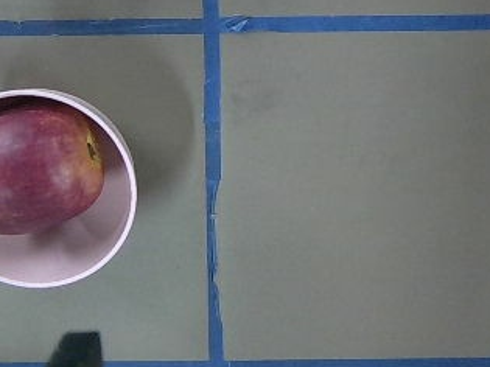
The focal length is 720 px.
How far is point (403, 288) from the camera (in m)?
0.483
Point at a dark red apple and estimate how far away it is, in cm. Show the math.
Location: (28, 159)
Edges: (13, 107), (44, 229)
Span in pixels = √((44 − 13)² + (229 − 107)²) = 126 px
True span ≈ 7.1 cm
Depth = focal length × true span ÷ span in pixels = 720 × 7.1 ÷ 126 = 40.6 cm
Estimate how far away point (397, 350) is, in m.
0.493
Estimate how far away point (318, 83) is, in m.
0.451
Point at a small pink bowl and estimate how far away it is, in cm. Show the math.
Location: (69, 252)
Edges: (31, 89), (31, 286)
Span in pixels = 286 − 89 = 197 px
True span ≈ 11.7 cm
Depth = focal length × true span ÷ span in pixels = 720 × 11.7 ÷ 197 = 42.8 cm
